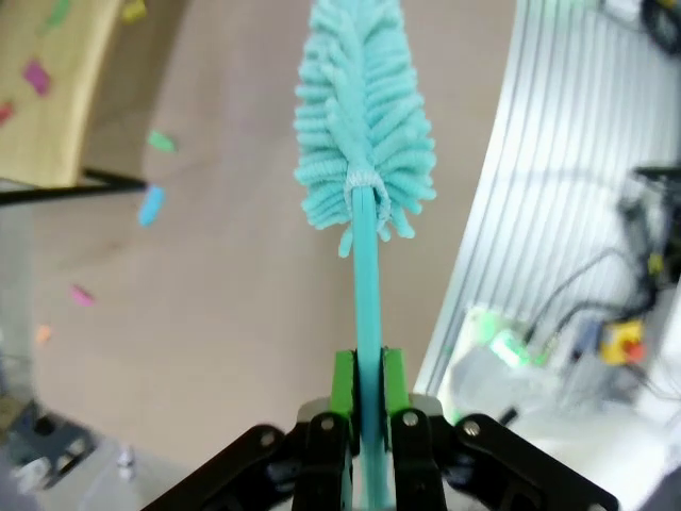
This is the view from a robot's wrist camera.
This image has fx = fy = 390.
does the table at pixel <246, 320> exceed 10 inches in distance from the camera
Yes
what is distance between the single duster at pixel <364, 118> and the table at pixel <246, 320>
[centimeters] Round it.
36 centimeters
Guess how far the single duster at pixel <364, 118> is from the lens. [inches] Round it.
6 inches
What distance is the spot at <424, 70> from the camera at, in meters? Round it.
0.41 meters
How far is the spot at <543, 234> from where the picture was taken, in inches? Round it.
24 inches
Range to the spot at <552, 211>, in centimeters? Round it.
59 centimeters
